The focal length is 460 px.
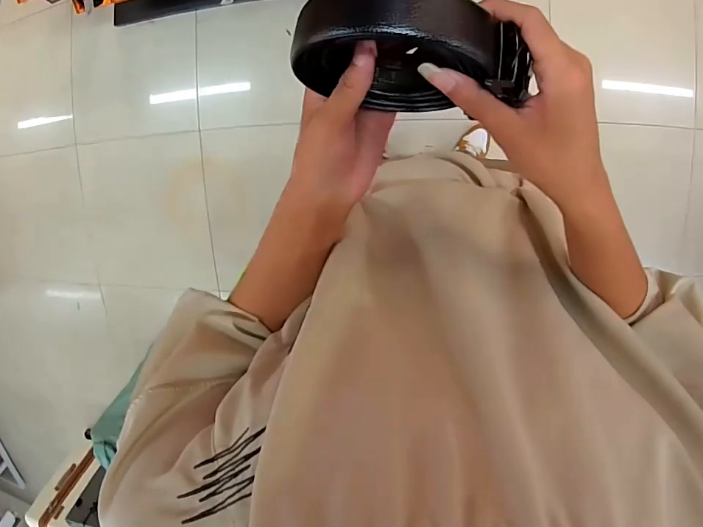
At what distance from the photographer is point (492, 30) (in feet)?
0.71

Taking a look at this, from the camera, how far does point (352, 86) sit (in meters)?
0.27

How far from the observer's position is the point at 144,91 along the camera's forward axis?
143.6 cm

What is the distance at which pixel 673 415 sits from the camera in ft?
0.77

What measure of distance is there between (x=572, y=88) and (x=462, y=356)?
0.574 ft

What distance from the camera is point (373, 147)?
13.13 inches

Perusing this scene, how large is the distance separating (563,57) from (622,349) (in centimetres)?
21.5

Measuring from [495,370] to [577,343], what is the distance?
0.08 meters

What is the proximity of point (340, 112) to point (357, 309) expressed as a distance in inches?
5.22

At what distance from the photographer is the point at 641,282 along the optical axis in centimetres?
34.3

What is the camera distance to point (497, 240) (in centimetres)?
42.3

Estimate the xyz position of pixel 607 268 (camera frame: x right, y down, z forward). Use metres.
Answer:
(0.193, 0.007, 0.308)

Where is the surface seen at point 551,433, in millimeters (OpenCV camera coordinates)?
(107, 97, 222)

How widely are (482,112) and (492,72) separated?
0.03 m

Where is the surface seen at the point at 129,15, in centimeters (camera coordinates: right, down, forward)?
(-81.9, -84.0, 129.7)

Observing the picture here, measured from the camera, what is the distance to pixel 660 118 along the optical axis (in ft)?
4.13

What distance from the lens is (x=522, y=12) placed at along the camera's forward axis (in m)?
0.21
